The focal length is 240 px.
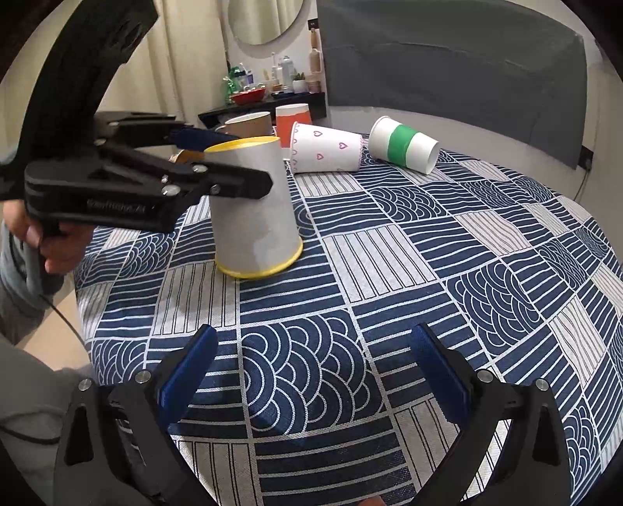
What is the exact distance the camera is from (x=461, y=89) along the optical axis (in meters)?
0.58

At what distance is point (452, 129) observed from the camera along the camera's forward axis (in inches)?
28.08

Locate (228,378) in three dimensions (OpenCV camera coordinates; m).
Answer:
(-0.048, 0.070, 0.123)

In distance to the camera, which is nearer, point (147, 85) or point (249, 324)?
point (249, 324)

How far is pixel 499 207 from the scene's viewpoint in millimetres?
235

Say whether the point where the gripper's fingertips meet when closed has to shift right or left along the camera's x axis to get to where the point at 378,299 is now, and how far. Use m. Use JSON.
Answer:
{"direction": "right", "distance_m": 0.045}

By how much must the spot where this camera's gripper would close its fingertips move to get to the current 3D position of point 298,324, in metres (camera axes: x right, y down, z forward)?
(-0.009, 0.005, 0.021)

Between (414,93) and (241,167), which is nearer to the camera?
(241,167)

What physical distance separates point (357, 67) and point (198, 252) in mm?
1040

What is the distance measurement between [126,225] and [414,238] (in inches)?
8.25

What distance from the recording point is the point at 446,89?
24.54 inches

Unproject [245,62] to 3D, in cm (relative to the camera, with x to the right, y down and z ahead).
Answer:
(-37.9, -114.7, 99.9)

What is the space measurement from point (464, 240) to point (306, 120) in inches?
11.54

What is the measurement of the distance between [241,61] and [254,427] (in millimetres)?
1590

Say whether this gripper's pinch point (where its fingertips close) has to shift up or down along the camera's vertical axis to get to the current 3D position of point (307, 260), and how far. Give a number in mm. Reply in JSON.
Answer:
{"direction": "up", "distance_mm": 36}

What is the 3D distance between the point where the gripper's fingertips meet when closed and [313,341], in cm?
1.7

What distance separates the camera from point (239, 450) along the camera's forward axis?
0.09 meters

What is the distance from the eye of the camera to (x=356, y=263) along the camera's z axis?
186 millimetres

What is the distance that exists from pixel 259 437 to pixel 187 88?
145.3cm

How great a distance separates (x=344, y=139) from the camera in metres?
0.28

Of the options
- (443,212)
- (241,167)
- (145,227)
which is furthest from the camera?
(443,212)

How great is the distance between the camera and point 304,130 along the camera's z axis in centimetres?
27.3

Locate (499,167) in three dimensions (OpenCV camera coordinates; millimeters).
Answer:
(357, -174, 324)

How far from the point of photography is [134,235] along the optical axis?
0.26 m

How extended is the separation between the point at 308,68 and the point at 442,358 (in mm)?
1267

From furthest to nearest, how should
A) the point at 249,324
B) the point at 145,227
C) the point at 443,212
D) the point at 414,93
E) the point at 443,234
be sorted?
the point at 414,93
the point at 443,212
the point at 443,234
the point at 249,324
the point at 145,227
